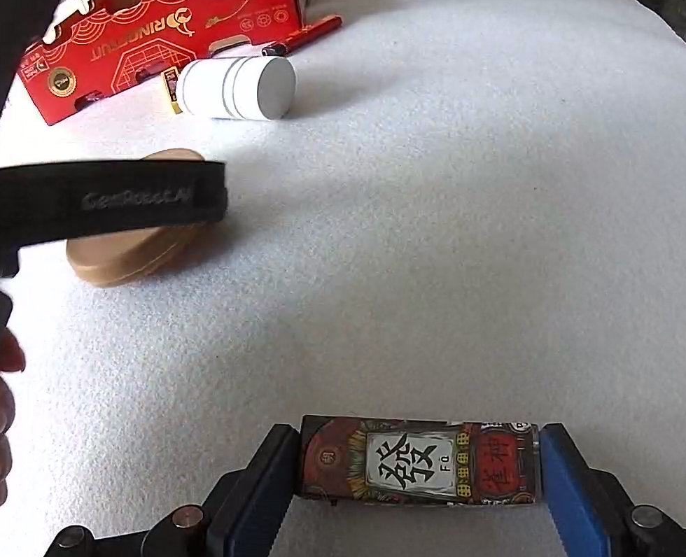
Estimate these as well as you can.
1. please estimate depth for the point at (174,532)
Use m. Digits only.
0.070
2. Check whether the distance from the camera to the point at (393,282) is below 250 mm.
Yes.
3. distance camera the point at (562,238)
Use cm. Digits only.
15.6
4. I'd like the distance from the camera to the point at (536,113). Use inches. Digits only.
8.3
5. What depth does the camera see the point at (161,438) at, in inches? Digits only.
5.4
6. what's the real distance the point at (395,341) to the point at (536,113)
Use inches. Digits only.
6.2
